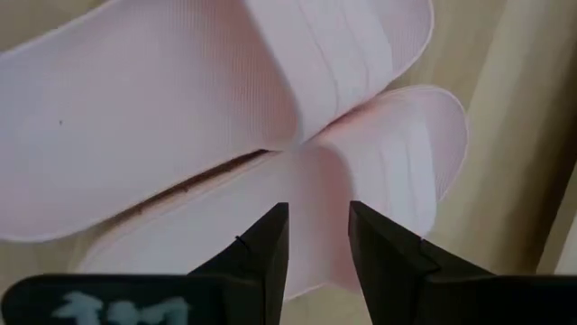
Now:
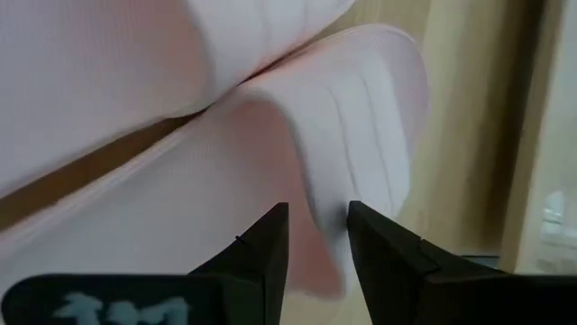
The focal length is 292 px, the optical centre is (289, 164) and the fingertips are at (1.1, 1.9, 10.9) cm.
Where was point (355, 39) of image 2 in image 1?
[405, 101]
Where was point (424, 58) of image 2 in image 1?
[468, 114]
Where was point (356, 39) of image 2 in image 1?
[406, 101]
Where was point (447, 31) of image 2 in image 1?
[501, 85]
